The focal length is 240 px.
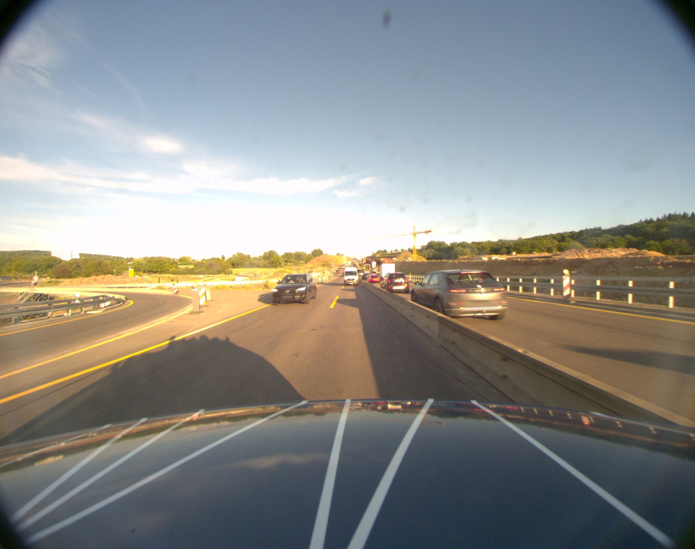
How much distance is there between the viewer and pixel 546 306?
1103 centimetres

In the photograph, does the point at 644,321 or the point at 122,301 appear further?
the point at 122,301

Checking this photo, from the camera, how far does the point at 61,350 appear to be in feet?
21.1

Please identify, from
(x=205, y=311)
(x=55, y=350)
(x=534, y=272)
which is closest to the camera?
(x=55, y=350)

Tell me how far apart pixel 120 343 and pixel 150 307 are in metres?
12.9

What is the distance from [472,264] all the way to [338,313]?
37166 mm

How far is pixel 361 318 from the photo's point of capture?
921 centimetres

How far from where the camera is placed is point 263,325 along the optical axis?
8549 millimetres

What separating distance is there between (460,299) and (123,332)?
11.0 meters

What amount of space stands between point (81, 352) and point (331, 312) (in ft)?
24.7

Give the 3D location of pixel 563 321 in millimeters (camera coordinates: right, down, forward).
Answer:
(6719, 1372, 7637)

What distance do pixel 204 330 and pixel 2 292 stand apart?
5522cm

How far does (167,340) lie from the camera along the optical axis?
7084 millimetres

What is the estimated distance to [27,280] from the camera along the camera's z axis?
76.6 m

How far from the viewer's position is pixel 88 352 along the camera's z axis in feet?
20.1

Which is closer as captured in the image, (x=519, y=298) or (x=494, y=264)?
(x=519, y=298)

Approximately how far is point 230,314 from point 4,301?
38.2m

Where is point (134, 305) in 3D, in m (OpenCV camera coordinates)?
(-17.50, 2.28, 19.92)

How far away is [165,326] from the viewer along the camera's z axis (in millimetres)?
9251

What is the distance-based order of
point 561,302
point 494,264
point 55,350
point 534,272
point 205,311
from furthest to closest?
point 494,264 > point 534,272 > point 205,311 > point 561,302 > point 55,350

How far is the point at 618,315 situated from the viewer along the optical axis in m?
8.26

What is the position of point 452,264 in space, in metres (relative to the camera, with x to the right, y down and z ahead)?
(20.97, -2.59, 49.48)

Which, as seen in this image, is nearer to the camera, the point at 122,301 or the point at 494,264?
the point at 122,301
